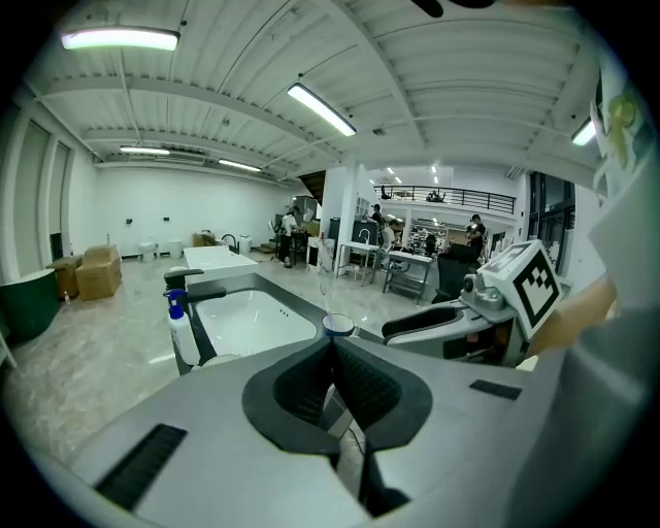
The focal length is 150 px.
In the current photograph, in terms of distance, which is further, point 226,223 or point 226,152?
point 226,223

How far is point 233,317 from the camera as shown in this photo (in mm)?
594

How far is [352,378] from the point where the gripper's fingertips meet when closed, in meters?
0.03

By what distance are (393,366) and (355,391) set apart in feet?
0.11

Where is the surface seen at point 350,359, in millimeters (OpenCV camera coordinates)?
(12, 58, 84)

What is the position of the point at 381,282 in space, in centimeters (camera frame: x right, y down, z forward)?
(117.6, 44.1, 343.7)

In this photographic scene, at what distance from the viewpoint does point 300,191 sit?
17.972 feet

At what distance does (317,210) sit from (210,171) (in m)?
3.52

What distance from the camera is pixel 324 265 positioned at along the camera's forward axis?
3.72m

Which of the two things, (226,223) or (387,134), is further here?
(226,223)

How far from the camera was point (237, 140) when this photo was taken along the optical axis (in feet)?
9.23

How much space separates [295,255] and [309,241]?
688 millimetres

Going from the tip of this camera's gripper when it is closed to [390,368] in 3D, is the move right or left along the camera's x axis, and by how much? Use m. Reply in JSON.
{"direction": "right", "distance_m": 0.021}

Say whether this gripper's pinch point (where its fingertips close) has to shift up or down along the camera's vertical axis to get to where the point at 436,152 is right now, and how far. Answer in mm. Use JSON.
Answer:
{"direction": "up", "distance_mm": 2184}

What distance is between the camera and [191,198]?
11.606 feet

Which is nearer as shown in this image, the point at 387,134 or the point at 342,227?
the point at 387,134

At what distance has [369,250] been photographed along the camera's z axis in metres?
3.08

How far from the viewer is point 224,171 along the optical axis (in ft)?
12.68

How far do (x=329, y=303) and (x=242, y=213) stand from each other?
14.424ft

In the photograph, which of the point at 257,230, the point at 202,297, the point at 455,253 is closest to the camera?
the point at 202,297

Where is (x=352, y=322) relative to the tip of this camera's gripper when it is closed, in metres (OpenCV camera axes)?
(0.049, 0.097, 0.266)

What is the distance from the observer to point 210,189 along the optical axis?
3.88 metres

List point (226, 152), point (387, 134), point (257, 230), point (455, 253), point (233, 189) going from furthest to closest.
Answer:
point (257, 230)
point (233, 189)
point (226, 152)
point (387, 134)
point (455, 253)

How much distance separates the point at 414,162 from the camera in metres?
2.91

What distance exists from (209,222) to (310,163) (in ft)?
11.69

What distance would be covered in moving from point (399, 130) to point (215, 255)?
3647 mm

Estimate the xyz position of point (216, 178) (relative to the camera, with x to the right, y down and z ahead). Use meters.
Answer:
(-3.521, -2.614, 3.894)
